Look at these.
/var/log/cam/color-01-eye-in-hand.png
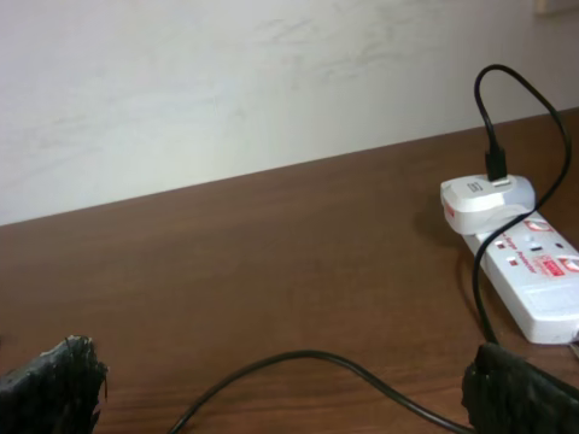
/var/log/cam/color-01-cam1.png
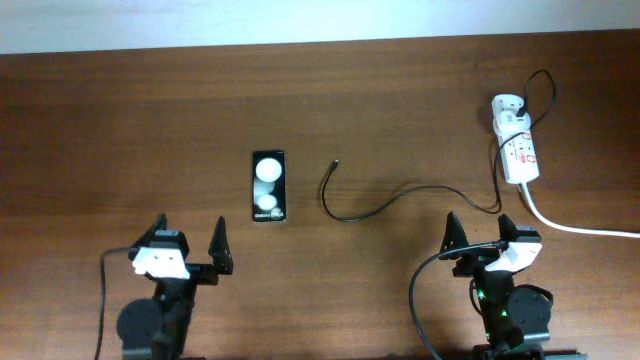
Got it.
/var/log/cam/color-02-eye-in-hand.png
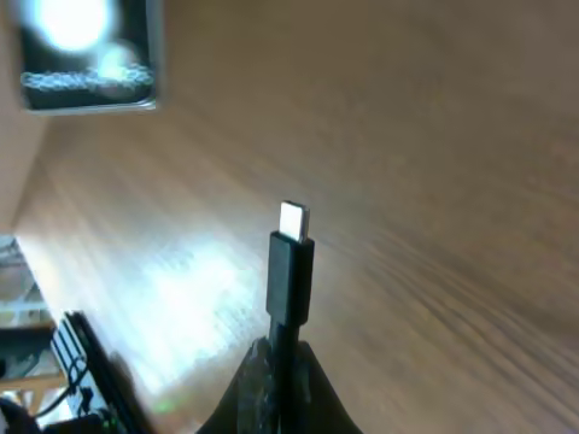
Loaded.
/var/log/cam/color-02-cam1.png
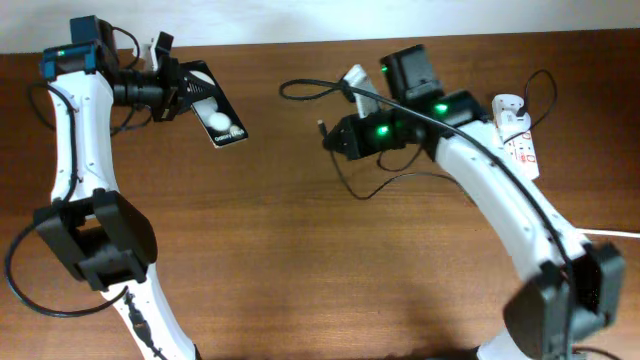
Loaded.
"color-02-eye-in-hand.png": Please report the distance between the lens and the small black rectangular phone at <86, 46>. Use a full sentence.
The camera sees the small black rectangular phone at <86, 46> at a depth of 17.8 cm.
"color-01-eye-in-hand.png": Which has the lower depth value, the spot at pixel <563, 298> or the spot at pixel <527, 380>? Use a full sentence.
In the comparison between the spot at pixel <563, 298> and the spot at pixel <527, 380>, the closer to the camera is the spot at pixel <527, 380>.
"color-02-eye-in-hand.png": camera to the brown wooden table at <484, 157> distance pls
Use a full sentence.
Along the camera's viewing axis, the brown wooden table at <484, 157> is 28.4 cm out.
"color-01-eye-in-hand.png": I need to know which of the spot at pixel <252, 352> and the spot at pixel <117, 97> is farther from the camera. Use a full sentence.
Of the spot at pixel <252, 352> and the spot at pixel <117, 97>, the camera is farther from the spot at pixel <117, 97>.
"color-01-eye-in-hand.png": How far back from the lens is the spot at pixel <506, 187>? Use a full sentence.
The spot at pixel <506, 187> appears at a camera distance of 33.4 cm.
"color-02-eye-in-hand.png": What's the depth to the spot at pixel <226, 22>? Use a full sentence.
The range from the camera to the spot at pixel <226, 22> is 48.3 cm.
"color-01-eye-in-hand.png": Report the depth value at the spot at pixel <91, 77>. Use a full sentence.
The distance between the camera and the spot at pixel <91, 77> comes out to 56.4 cm.
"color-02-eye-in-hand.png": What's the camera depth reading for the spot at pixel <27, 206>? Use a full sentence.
The photo places the spot at pixel <27, 206> at a depth of 76.3 cm.
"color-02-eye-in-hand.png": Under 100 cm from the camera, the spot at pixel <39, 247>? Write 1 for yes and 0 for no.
1
